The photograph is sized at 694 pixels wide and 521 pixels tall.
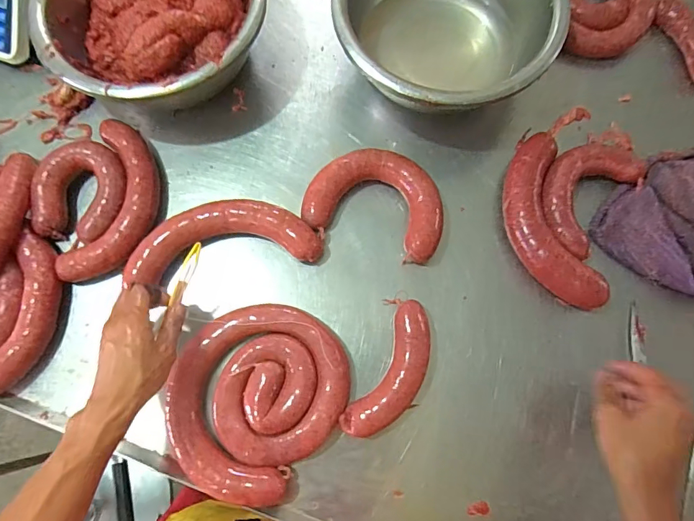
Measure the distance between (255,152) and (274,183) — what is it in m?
0.06

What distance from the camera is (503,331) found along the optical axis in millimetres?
531

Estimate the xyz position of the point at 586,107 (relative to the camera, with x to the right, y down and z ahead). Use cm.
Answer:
(33.4, -21.4, 59.9)

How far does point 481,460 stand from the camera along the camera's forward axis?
50.8cm

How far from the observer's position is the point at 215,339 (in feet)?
1.68

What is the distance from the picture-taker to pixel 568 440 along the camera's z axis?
20.04 inches

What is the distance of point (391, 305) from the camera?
0.54m

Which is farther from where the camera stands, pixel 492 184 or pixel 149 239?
pixel 492 184

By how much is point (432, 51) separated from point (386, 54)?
0.214 feet

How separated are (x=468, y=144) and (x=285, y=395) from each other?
0.42m

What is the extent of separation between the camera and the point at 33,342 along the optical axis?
20.17 inches

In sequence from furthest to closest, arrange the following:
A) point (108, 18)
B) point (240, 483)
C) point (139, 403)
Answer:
point (108, 18), point (240, 483), point (139, 403)

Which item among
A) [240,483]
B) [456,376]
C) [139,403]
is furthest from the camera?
[456,376]

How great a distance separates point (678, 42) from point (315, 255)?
0.60 meters

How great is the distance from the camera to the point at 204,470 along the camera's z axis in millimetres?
470

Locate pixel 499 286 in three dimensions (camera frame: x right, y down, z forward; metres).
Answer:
(0.197, 0.033, 0.553)

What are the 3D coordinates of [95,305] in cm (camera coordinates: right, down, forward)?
(-32.6, 5.8, 55.6)

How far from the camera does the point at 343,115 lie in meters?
0.62

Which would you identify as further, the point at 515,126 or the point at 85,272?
the point at 515,126

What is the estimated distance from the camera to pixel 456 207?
58.2 cm

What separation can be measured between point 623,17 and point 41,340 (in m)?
0.88

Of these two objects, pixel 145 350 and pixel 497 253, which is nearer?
pixel 145 350

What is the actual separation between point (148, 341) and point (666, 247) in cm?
61.2
